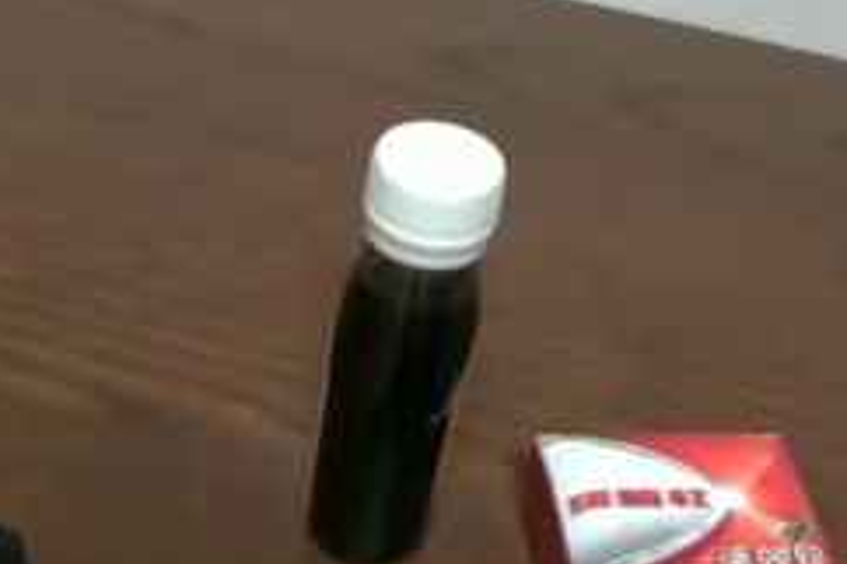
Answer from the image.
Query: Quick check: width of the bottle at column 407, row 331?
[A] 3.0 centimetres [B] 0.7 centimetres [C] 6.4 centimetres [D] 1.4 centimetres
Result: A
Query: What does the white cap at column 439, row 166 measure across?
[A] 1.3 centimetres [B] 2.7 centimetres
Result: B
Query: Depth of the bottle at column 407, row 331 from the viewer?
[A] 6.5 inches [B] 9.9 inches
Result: B
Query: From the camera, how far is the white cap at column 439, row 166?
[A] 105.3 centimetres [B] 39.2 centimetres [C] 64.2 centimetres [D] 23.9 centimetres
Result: D
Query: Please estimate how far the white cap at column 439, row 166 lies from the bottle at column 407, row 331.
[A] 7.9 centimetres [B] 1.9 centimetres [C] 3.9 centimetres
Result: C
